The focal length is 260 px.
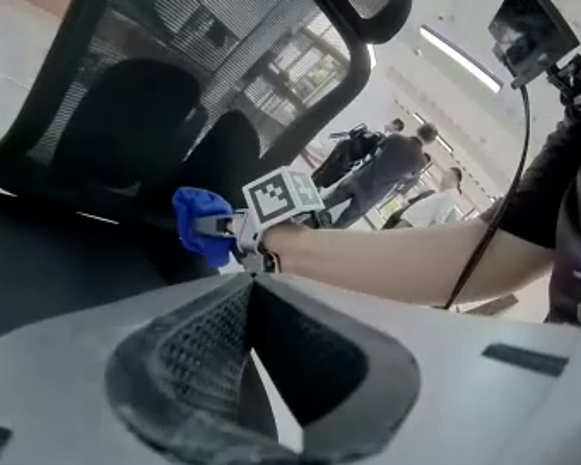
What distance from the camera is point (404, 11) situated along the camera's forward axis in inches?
13.28

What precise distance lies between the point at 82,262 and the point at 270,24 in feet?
1.620

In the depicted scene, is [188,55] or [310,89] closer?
[188,55]

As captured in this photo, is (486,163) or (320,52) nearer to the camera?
(320,52)

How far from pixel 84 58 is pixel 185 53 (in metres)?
0.129

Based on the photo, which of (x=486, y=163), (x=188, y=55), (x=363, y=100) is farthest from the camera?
(x=363, y=100)

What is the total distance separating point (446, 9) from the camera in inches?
81.85

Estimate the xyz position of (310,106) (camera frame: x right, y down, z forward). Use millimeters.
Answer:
(43, -236, 454)

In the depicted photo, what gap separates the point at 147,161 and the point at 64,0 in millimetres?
2162

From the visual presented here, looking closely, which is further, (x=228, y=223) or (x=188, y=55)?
(x=228, y=223)

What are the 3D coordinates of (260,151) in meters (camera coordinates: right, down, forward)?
(-0.054, -0.150, 0.463)

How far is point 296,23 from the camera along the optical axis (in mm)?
324

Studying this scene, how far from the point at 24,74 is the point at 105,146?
1266 millimetres

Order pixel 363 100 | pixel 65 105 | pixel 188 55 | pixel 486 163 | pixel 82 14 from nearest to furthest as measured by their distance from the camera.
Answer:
pixel 82 14, pixel 65 105, pixel 188 55, pixel 486 163, pixel 363 100

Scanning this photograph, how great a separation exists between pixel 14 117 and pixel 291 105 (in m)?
1.161

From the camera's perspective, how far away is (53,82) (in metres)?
0.179

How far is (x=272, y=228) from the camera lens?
344 mm

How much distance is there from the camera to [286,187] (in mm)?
318

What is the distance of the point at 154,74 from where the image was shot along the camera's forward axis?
0.255 metres

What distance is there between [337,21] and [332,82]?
4.66 inches

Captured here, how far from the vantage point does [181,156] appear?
1.256 ft

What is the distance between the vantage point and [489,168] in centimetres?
440.2

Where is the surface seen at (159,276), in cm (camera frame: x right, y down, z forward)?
(-25.3, 9.7, 48.8)
